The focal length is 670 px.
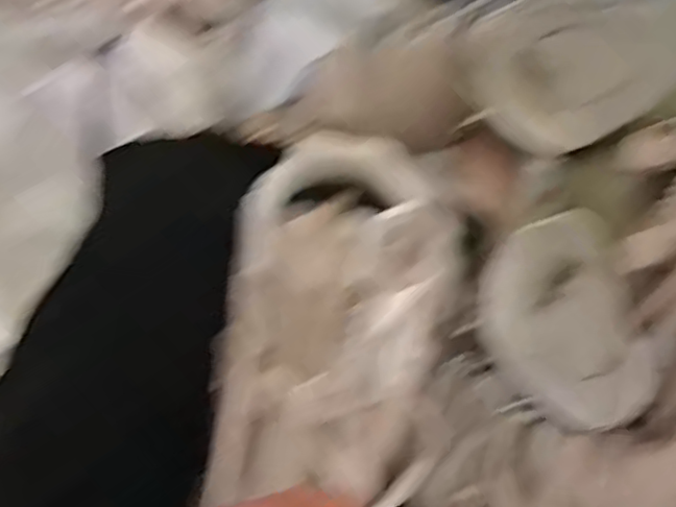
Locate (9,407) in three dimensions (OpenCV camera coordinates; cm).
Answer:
(-19.4, 9.2, 45.4)

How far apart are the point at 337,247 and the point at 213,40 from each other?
0.603 meters

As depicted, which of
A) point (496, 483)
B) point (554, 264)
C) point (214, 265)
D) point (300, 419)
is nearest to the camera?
point (300, 419)

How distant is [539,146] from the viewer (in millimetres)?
771

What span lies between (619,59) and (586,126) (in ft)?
0.280

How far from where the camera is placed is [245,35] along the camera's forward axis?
0.922 meters

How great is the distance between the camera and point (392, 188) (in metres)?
0.438

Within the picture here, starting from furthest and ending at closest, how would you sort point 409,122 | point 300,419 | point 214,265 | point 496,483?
point 409,122
point 496,483
point 214,265
point 300,419

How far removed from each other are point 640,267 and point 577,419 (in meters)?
0.144

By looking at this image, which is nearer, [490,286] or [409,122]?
[490,286]

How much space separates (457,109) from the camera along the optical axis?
813 mm

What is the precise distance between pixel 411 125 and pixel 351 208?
42.4 cm

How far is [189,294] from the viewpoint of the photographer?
0.476m

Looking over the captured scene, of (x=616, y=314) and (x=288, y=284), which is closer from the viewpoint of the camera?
(x=288, y=284)

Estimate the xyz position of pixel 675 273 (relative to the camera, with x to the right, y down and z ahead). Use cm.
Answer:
(28.2, 1.8, 52.5)

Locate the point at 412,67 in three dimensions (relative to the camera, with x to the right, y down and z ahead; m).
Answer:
(0.090, -0.225, 0.794)

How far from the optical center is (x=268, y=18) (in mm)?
913

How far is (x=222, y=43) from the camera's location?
0.922 metres

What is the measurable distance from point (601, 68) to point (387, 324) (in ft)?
1.650

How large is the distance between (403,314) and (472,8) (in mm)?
531

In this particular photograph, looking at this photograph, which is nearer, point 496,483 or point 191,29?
point 496,483

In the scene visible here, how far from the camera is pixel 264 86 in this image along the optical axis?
963 mm

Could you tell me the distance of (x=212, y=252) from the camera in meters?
0.469
